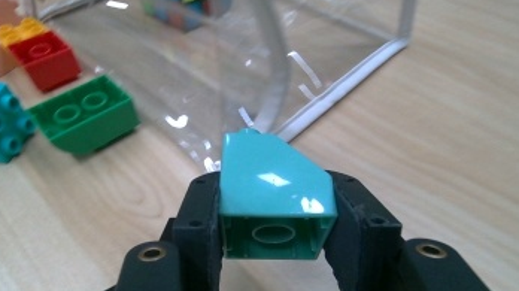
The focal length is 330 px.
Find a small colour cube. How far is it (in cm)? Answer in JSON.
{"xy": [87, 117], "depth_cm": 18.0}
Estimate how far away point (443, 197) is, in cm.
16.8
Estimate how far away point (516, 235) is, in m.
0.15
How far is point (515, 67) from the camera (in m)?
0.24
